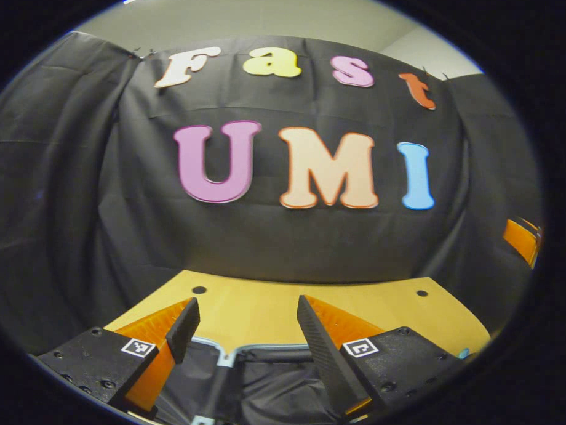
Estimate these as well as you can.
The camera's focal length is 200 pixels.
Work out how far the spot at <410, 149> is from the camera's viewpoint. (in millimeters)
585 millimeters.
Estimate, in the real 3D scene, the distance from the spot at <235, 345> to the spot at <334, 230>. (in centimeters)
47.8 centimeters.
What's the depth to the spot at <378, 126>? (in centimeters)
57.0 centimeters.
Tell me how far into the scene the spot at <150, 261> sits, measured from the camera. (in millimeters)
659 millimeters.
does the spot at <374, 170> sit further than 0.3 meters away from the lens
Yes.
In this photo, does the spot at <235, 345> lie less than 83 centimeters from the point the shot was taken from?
Yes.
